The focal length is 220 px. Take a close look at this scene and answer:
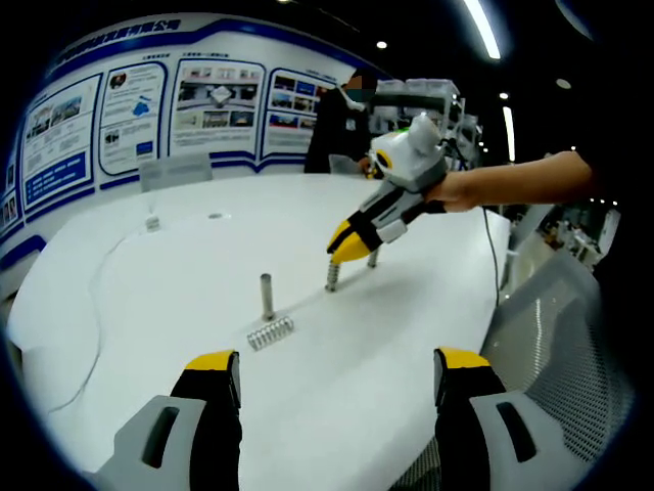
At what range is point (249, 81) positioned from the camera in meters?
1.606

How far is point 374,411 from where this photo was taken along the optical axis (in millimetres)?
149

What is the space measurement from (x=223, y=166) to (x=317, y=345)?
7.393ft

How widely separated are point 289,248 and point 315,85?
8.781 ft

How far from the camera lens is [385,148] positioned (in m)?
0.213

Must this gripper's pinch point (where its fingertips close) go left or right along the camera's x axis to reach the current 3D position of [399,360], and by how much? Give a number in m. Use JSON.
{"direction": "right", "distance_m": 0.066}

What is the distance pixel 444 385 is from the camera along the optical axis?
0.069 m

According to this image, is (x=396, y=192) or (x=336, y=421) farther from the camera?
(x=396, y=192)

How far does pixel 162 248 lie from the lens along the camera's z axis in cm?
32.8

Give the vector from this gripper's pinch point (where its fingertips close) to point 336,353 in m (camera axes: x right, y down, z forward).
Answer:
(0.000, 0.048, 0.091)

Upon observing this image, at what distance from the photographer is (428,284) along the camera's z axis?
342 millimetres

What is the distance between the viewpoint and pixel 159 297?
0.729 feet

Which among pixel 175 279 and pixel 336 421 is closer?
pixel 336 421

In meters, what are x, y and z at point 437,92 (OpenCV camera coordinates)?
(1.154, -1.751, 1.719)

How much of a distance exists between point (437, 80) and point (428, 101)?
34.2cm

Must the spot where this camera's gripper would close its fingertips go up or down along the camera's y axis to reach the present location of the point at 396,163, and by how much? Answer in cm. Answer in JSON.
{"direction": "up", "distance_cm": 15.2}

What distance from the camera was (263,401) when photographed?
146mm

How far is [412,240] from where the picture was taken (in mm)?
514

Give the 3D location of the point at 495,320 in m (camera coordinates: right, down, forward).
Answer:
(0.284, 0.123, 0.289)

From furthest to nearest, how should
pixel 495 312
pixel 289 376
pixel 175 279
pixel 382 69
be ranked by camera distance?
pixel 382 69 → pixel 495 312 → pixel 175 279 → pixel 289 376

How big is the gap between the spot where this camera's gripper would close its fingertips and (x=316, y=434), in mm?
90

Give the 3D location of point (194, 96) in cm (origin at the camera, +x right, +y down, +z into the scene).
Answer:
(-130.4, -144.3, 132.3)

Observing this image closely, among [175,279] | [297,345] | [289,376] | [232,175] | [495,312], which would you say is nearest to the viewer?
[289,376]

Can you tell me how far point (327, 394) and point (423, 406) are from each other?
9.2cm

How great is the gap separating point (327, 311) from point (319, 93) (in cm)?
283.8

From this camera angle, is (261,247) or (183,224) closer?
(261,247)

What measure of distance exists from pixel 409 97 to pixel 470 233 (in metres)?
2.386
